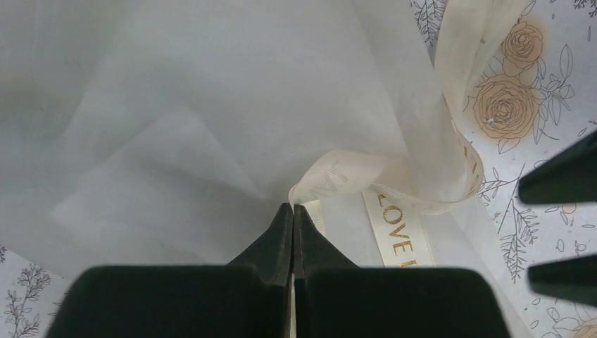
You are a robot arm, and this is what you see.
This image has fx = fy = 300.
Input: the depth at the surface at [67, 24]?
Output: Around 15.6 centimetres.
Input: The surface at [63, 186] vs the surface at [39, 267], which is nearer the lens?
Output: The surface at [63, 186] sits closer.
Input: Tell me how far it is between the surface at [362, 235] and the surface at [516, 299].
Output: 12.4 centimetres
Input: Estimate the camera's range to the surface at [362, 235].
Output: 16.0 centimetres or so.
